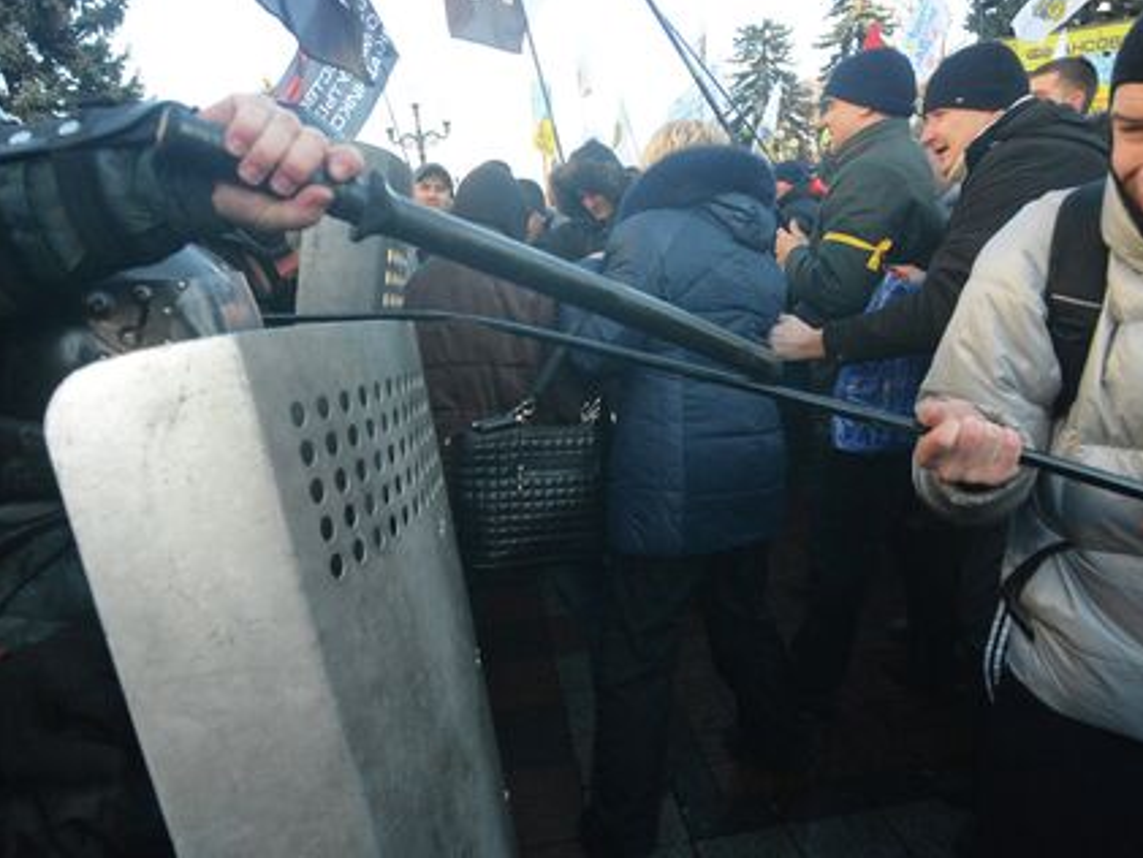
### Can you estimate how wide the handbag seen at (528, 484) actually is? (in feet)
1.3 feet

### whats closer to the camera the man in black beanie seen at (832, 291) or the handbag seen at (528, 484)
the handbag

